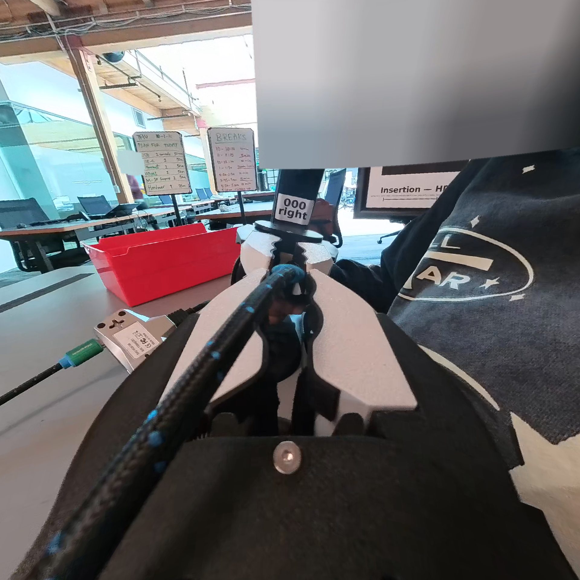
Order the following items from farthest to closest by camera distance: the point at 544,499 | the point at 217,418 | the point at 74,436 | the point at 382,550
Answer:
the point at 74,436 > the point at 544,499 > the point at 217,418 > the point at 382,550

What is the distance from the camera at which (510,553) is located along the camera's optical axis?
38mm

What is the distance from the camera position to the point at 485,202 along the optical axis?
0.174 metres

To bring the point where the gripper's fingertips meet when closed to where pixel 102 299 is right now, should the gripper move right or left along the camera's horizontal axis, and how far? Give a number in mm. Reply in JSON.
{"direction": "left", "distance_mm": 366}

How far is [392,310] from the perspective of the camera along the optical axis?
0.786 feet

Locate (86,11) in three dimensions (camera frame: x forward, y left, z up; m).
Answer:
(3.217, 2.694, 3.688)

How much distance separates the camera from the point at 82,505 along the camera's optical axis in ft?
0.145

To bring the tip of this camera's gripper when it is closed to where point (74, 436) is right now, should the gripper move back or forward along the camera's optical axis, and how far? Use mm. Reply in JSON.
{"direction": "forward", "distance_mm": 52}

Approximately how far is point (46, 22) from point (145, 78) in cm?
157.4

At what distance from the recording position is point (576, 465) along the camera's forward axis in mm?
79

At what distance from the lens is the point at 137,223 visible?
276.5 cm

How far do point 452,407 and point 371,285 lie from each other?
12.17 inches

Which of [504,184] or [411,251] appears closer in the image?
[504,184]

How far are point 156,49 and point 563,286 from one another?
21.270ft

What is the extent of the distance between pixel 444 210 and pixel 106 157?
202.27 inches

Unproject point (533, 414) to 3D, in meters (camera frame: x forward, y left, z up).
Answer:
(0.093, -0.093, -0.048)

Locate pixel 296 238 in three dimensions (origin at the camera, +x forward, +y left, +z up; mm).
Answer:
(234, -6, 49)

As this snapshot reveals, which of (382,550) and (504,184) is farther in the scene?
(504,184)

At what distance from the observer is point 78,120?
4.721 m

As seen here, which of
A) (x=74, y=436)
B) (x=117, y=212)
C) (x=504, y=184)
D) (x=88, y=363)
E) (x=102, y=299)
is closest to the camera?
(x=504, y=184)

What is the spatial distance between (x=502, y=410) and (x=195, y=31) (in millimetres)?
4886

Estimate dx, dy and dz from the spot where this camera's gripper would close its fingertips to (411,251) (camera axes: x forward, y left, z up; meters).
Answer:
(0.169, -0.157, 0.039)

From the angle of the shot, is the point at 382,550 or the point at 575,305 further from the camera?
the point at 575,305

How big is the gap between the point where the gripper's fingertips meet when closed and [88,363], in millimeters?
290

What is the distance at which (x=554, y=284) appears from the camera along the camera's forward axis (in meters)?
0.115

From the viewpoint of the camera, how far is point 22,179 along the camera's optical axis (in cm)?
419.4

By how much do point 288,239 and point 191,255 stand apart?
30.8cm
